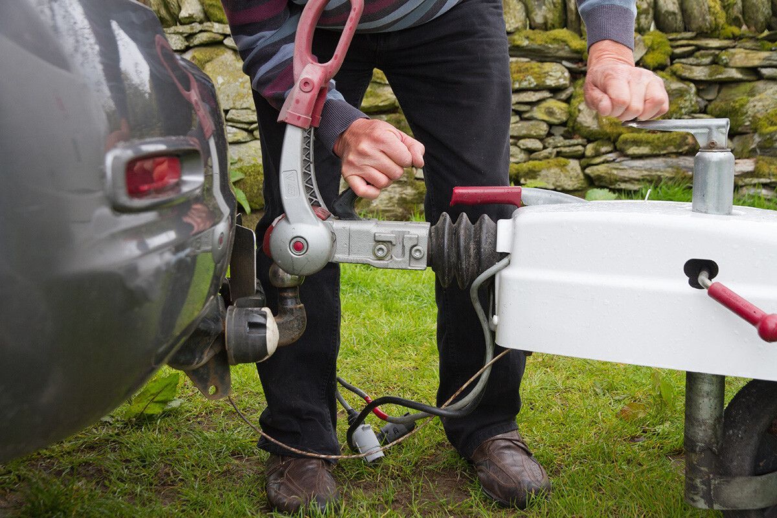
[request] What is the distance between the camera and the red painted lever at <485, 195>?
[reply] I'd say 1.54 m.
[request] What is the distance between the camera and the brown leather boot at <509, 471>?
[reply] I'd say 1.91 m.
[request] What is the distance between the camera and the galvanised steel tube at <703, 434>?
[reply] I'd say 1.52 m.
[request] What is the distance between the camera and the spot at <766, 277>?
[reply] I'd say 1.35 m.
